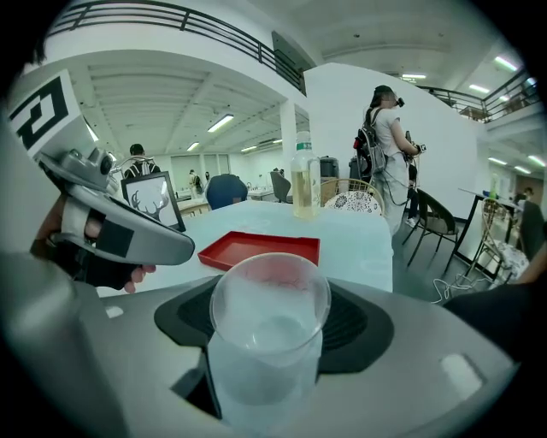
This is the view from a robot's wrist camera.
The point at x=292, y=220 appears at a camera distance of 14.3 in.
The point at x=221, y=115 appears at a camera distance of 111.5 in.
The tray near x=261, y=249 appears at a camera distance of 9.0 in.
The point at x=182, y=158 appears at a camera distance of 176.0 in.
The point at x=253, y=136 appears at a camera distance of 177.4 in.
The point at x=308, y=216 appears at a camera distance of 14.0 in.
